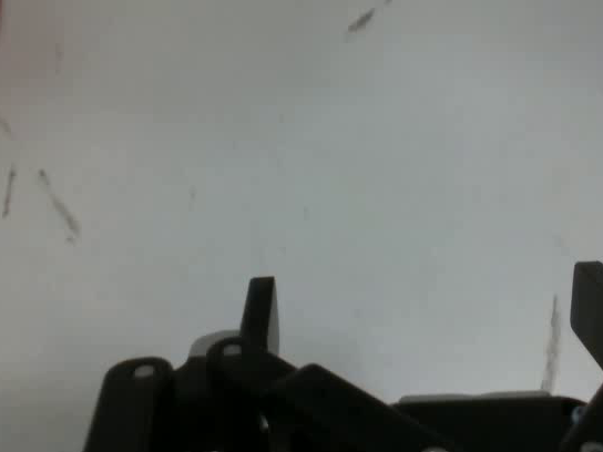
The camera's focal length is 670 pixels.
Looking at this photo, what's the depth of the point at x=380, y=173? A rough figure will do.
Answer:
The depth is 0.40 metres.
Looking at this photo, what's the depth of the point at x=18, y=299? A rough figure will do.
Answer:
The depth is 0.36 metres.
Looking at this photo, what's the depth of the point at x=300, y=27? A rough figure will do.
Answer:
The depth is 0.42 metres.
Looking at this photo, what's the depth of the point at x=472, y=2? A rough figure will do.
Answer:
The depth is 0.44 metres.
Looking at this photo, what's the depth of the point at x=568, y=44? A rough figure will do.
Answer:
The depth is 0.43 metres.
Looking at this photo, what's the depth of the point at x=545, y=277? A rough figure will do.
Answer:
The depth is 0.38 metres.
